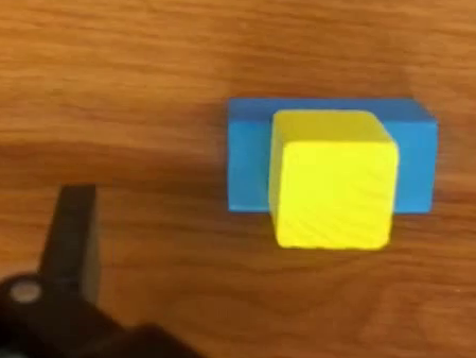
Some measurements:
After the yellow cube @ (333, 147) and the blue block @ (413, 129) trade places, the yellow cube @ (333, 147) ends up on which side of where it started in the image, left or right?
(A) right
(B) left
(A) right
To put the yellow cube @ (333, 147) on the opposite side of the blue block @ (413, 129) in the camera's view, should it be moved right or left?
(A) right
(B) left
(A) right
